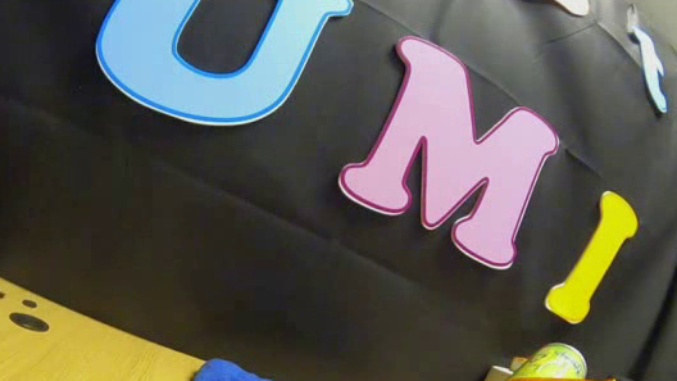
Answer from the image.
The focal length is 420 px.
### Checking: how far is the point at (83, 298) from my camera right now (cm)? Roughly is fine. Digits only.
50

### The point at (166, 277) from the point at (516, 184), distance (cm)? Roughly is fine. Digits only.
60

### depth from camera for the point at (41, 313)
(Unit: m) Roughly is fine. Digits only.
0.43

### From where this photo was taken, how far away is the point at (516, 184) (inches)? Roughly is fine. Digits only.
27

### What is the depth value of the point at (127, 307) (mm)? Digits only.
516

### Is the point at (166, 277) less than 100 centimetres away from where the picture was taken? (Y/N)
Y

